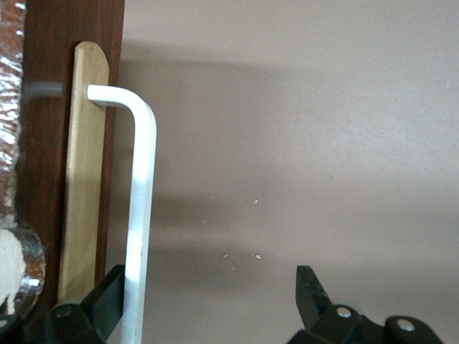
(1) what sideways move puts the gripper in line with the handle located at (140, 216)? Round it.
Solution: 3 cm left.
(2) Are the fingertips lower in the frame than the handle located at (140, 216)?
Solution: Yes.
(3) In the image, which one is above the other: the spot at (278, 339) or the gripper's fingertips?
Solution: The gripper's fingertips.
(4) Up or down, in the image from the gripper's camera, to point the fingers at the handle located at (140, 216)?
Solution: Up.
